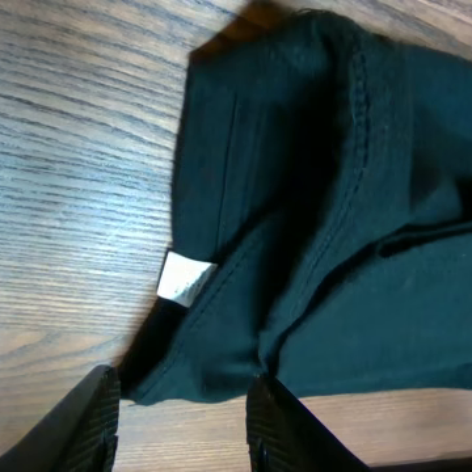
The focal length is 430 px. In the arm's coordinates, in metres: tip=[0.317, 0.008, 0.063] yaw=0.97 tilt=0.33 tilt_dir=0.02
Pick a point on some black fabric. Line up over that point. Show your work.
Black fabric: pixel (325, 137)
Going straight down, the gripper lands at: (143, 197)
Gap right in the image ~ 0.059 m
Gap up in the image ~ 0.022 m
Image right, in the arm's axes = (cos(yaw), sin(yaw)) = (cos(0.97), sin(0.97)) = (0.565, 0.825)
Image up, in the arm's axes = (-sin(yaw), cos(yaw)) = (-0.825, 0.565)
Move = gap right * image right + gap up * image up = 0.059 * (0.565, 0.825) + 0.022 * (-0.825, 0.565) = (0.015, 0.061) m
Target = tip + move = (0.317, 0.008) + (0.015, 0.061) = (0.332, 0.069) m
Distance to move = sqrt(0.015**2 + 0.061**2) = 0.063 m
Lined up already (within 0.02 m)? 0.063 >= 0.02, so no
